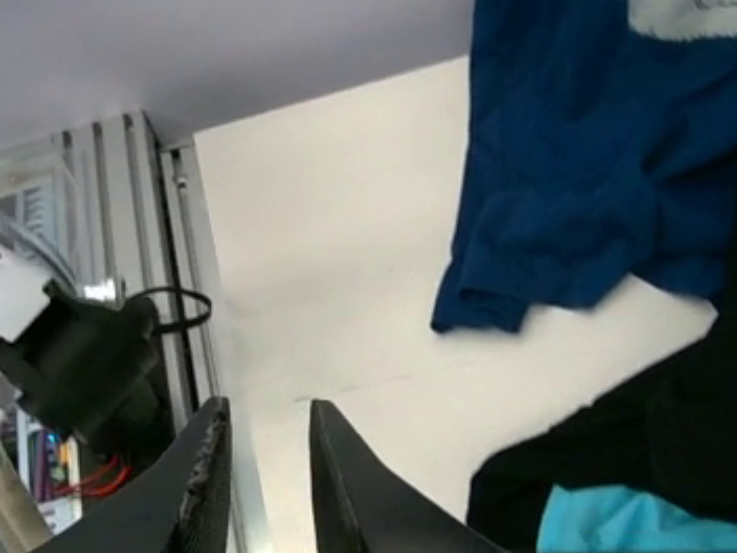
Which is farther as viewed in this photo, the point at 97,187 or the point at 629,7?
the point at 97,187

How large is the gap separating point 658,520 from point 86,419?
333mm

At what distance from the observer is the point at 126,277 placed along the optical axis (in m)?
0.64

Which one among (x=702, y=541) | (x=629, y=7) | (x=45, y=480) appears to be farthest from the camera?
(x=629, y=7)

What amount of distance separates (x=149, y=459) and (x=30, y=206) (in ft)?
0.92

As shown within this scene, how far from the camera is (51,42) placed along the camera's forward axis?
2.175ft

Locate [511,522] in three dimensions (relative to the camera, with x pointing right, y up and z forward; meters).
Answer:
(0.086, -0.149, 0.501)

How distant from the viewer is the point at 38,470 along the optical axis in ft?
1.84

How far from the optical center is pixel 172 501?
0.09 m

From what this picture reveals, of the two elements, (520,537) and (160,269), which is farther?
(160,269)

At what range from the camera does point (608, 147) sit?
23.99 inches

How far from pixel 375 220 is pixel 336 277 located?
59 millimetres

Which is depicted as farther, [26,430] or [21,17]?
[21,17]

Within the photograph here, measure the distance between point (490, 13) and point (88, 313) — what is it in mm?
377

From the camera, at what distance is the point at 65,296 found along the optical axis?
459 mm

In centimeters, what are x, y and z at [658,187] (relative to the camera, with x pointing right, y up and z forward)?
(19.5, 6.0, 58.2)

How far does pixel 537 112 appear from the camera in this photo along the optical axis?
66.3 centimetres

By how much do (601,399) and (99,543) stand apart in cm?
48.3

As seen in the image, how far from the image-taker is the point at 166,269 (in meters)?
0.65

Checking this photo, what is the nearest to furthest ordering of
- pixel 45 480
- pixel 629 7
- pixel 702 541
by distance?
pixel 702 541, pixel 45 480, pixel 629 7

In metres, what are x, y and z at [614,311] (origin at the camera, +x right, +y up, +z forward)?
(0.168, -0.025, 0.587)

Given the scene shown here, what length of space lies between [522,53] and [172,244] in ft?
1.04

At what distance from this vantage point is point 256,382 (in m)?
0.58
